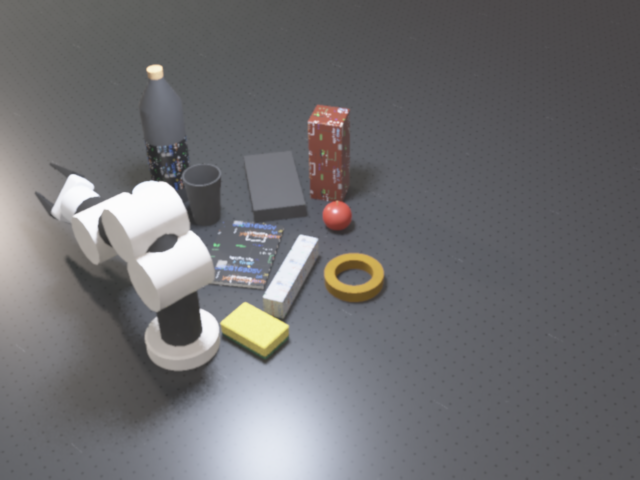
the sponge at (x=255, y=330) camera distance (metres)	1.56
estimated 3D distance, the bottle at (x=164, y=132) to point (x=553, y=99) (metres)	1.02
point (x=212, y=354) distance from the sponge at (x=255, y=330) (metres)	0.09
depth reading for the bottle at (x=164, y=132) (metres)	1.78
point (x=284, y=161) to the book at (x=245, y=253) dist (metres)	0.30
